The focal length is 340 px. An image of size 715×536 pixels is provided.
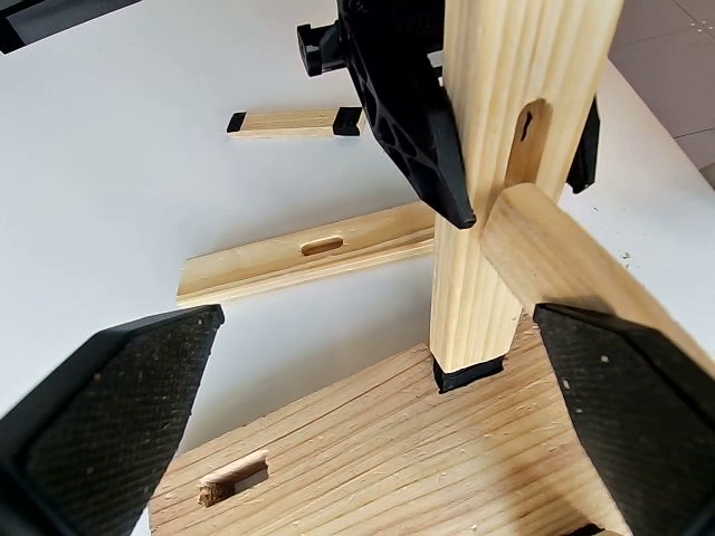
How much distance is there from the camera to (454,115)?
90 mm

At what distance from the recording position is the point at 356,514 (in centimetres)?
16.3

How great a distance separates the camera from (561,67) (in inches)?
3.11

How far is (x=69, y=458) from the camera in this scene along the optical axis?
0.161 feet

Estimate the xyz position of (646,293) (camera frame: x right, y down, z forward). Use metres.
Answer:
(0.056, 0.001, 0.069)

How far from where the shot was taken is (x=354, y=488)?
169 mm

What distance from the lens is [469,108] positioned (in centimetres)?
8.5

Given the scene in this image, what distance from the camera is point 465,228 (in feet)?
0.34

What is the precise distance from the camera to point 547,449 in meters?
0.16

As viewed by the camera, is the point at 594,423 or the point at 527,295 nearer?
the point at 594,423

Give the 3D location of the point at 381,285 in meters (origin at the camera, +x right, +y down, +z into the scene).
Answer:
(0.010, -0.003, 0.241)

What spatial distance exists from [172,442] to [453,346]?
0.11 meters

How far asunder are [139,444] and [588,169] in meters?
0.13

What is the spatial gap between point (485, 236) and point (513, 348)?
3.72 inches

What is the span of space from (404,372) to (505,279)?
0.11m

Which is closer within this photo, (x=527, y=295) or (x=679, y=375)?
(x=679, y=375)

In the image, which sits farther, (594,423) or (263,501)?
(263,501)
